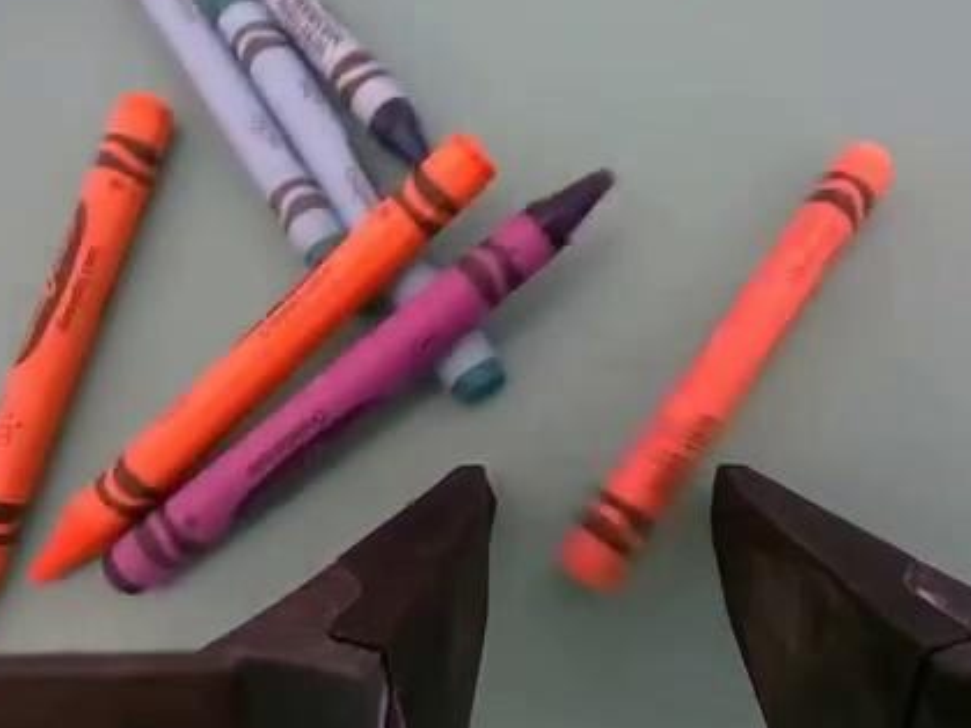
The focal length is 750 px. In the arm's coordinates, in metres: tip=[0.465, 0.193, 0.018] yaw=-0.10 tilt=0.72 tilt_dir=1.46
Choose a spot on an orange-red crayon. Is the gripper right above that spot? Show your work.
Orange-red crayon: pixel (643, 485)
Going straight down, the gripper lands at: (602, 505)
Gap right in the picture ≈ 0.006 m
Gap up in the picture ≈ 0.003 m
Picture right, in the arm's axes = (cos(yaw), sin(yaw)) = (cos(-0.10), sin(-0.10)) = (0.995, -0.100)
Picture up, in the arm's axes = (-sin(yaw), cos(yaw)) = (0.100, 0.995)
Move = gap right · picture right + gap up · picture up = 0.006 · (0.995, -0.100) + 0.003 · (0.100, 0.995) = (0.006, 0.002) m
Goal = tip + move = (0.465, 0.193) + (0.006, 0.002) = (0.471, 0.195) m
Length of the move = √(0.006² + 0.002²) = 0.006 m
Lined up (within 0.02 m)? 0.006 < 0.02, so yes
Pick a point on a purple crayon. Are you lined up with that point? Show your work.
Purple crayon: pixel (450, 307)
Going straight down, the gripper lands at: (602, 505)
Gap right in the picture ≈ -0.022 m
Gap up in the picture ≈ 0.026 m
Picture right, in the arm's axes = (cos(yaw), sin(yaw)) = (cos(-0.10), sin(-0.10)) = (0.995, -0.100)
Picture up, in the arm's axes = (-sin(yaw), cos(yaw)) = (0.100, 0.995)
Move = gap right · picture right + gap up · picture up = -0.022 · (0.995, -0.100) + 0.026 · (0.100, 0.995) = (-0.019, 0.028) m
Goal = tip + move = (0.465, 0.193) + (-0.019, 0.028) = (0.446, 0.221) m
Length of the move = √((-0.019)² + 0.028²) = 0.034 m
Lined up (within 0.02 m)? 0.034 ≥ 0.02, so no
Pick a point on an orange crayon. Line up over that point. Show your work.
Orange crayon: pixel (450, 177)
Going straight down, the gripper lands at: (602, 505)
Gap right in the picture ≈ -0.023 m
Gap up in the picture ≈ 0.045 m
Picture right, in the arm's axes = (cos(yaw), sin(yaw)) = (cos(-0.10), sin(-0.10)) = (0.995, -0.100)
Picture up, in the arm's axes = (-sin(yaw), cos(yaw)) = (0.100, 0.995)
Move = gap right · picture right + gap up · picture up = -0.023 · (0.995, -0.100) + 0.045 · (0.100, 0.995) = (-0.018, 0.047) m
Goal = tip + move = (0.465, 0.193) + (-0.018, 0.047) = (0.447, 0.240) m
Length of the move = √((-0.018)² + 0.047²) = 0.050 m
Already lined up (within 0.02 m)? 0.050 ≥ 0.02, so no
